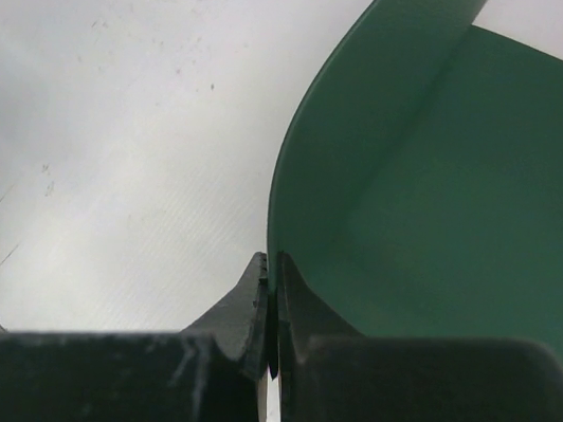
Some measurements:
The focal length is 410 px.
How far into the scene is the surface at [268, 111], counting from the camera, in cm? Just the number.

35.3

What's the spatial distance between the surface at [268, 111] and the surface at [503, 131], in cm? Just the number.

18.8

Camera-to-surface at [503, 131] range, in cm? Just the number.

31.9

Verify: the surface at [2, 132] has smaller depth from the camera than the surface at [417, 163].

Nope

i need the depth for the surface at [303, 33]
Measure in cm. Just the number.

36.3

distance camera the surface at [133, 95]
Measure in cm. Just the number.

36.4

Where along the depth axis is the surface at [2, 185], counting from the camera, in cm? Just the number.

35.9

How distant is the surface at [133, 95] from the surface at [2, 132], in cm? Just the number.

12.5

